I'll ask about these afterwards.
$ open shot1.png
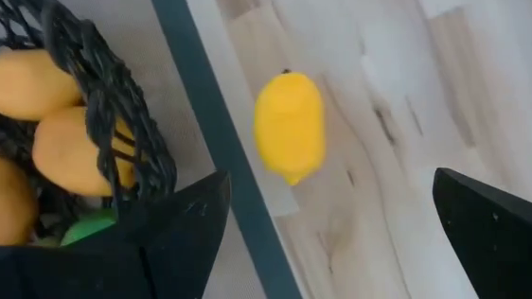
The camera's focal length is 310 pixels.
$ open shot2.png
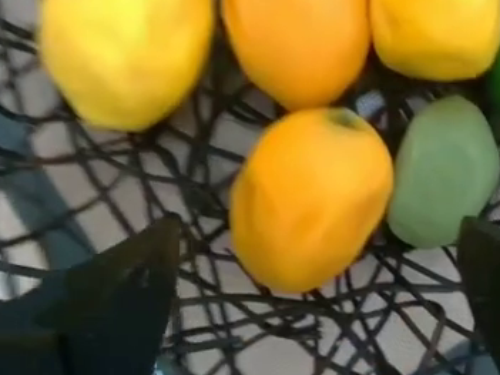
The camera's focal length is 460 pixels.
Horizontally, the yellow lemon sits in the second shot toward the right.
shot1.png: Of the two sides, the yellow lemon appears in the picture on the left.
